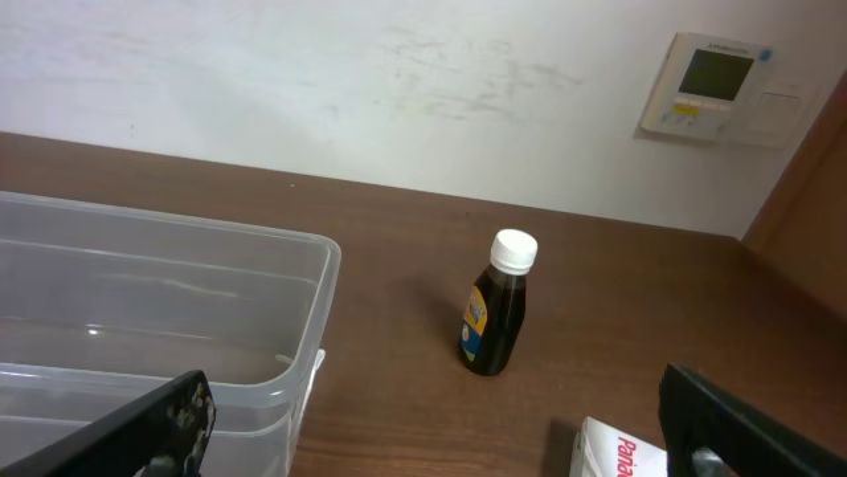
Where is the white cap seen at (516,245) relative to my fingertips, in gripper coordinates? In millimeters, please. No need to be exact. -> Right 65mm, down 56mm, forward 194mm
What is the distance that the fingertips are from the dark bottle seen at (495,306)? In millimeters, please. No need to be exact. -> Around 221mm
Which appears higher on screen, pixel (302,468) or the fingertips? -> The fingertips
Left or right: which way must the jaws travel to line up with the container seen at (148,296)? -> Left
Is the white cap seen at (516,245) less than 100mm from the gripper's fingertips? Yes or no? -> No
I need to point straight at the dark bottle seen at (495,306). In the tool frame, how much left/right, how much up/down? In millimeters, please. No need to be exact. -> Right 53mm, down 103mm
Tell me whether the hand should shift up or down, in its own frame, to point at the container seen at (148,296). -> Down
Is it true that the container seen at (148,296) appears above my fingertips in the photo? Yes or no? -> Yes
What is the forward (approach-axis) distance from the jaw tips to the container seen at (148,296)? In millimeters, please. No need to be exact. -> Around 179mm
